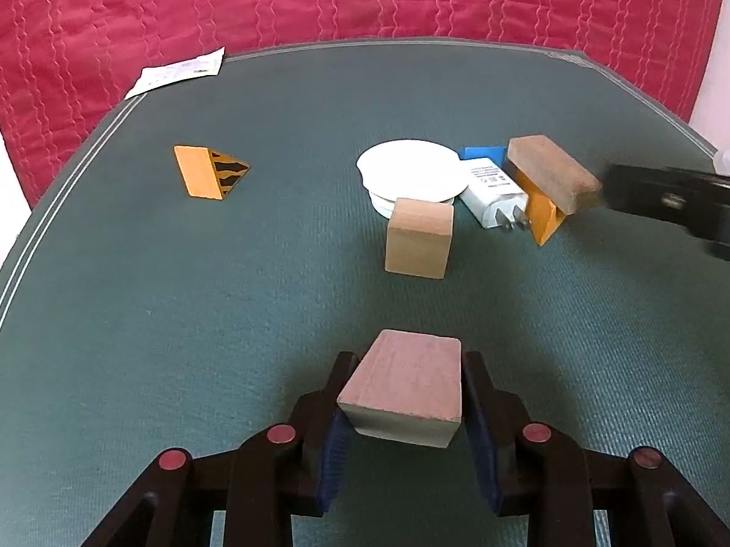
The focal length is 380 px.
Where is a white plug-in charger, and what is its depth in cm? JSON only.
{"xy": [493, 194], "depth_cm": 20.2}
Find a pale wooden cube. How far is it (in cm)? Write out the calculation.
Location: (418, 236)
Edges: (414, 276), (423, 201)
Size in the image = √((423 − 414)² + (276 − 201)²) = 76 px
Actual size ≈ 3.7 cm
Depth = focal length × actual size / size in the image = 380 × 3.7 / 76 = 18.5 cm
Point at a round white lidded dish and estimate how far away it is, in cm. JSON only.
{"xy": [414, 174], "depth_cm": 21.2}
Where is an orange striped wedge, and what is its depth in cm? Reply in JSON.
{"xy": [210, 171], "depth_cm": 20.4}
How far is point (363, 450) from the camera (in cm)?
12.7
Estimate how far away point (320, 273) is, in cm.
18.5
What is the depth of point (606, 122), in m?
0.354
